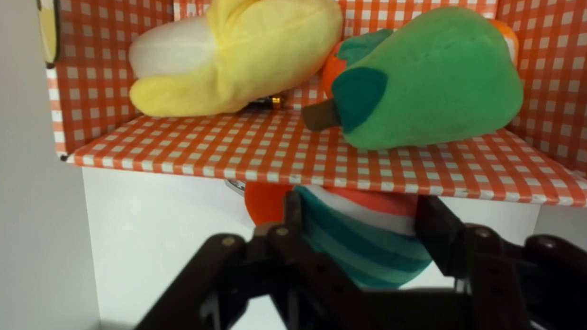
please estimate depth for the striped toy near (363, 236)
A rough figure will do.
about 15 cm
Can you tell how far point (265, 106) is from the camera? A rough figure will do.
about 24 cm
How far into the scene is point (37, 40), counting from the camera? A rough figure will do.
about 25 cm
